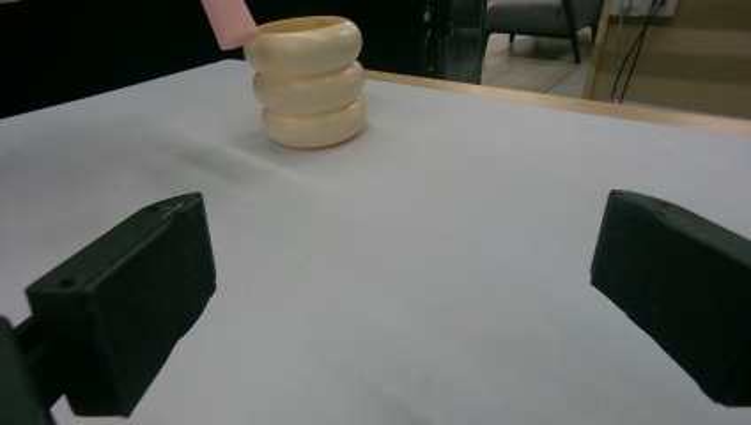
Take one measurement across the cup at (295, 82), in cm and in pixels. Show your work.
Real size ≈ 9.6 cm
Edge pixels: (254, 85), (363, 79)
Size in the image = √((363 - 254)² + (85 - 79)²) = 109 px
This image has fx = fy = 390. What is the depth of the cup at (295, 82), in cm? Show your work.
Depth = focal length · real size / size in the image = 390 · 9.6 / 109 = 34.3 cm
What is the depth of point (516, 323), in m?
0.180
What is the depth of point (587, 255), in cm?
21.3
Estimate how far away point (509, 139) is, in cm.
34.5
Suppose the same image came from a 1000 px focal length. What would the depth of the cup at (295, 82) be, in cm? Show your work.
Depth = focal length · real size / size in the image = 1000 · 9.6 / 109 = 88.1 cm
